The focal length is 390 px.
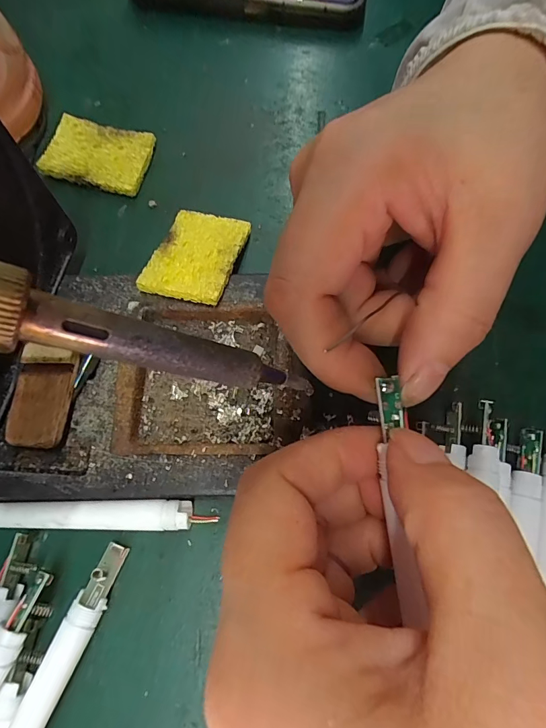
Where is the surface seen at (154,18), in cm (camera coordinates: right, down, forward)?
(-7.8, -22.9, 26.1)

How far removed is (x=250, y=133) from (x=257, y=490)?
0.218m

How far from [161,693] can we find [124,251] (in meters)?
0.194

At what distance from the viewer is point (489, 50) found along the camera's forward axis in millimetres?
127

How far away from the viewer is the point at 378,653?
0.072m

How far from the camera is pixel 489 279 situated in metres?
0.104

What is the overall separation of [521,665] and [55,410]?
162 mm

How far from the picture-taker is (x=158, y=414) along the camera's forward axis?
0.175 meters

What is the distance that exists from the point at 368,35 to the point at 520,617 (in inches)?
12.60

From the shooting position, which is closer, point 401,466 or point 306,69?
point 401,466

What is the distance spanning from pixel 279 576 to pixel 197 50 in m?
0.300

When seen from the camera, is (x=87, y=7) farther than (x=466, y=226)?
Yes

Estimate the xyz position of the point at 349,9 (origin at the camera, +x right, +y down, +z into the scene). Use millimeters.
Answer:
(48, -223, 248)

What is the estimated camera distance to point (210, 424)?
0.569 ft

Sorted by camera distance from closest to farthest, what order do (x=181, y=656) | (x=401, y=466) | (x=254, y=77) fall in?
(x=401, y=466) → (x=181, y=656) → (x=254, y=77)

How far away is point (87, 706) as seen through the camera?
0.142 metres

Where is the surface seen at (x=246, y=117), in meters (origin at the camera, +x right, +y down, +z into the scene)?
(-0.016, -0.148, 0.236)

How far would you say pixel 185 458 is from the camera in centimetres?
16.0

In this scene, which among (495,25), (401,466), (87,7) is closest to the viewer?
(401,466)

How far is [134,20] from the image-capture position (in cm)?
26.3

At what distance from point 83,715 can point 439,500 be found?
15.5 cm

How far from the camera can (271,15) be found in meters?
0.254

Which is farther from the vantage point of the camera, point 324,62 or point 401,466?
point 324,62
